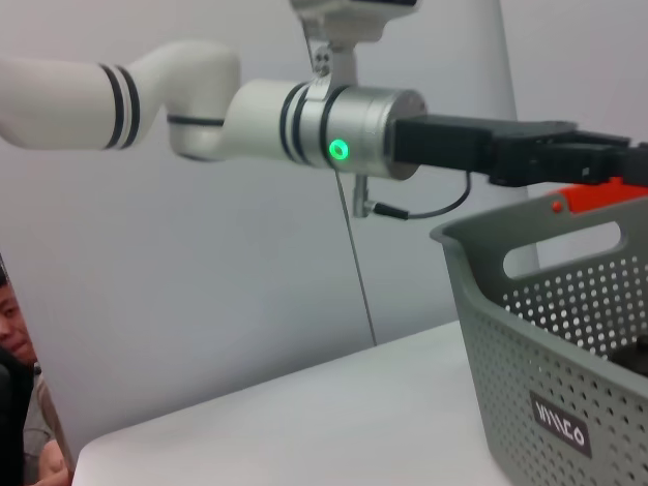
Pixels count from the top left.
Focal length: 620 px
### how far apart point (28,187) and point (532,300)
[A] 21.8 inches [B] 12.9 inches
A

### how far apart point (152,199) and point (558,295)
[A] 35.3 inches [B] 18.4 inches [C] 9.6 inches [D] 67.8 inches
B

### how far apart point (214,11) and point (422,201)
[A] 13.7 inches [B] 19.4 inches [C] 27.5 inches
A

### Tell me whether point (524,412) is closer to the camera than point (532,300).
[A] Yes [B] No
A

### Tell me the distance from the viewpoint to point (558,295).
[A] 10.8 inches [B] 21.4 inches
B

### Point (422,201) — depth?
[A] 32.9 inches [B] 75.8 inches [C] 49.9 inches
A

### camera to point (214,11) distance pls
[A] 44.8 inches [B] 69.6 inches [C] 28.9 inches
C

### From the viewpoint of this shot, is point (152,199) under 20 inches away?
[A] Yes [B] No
B

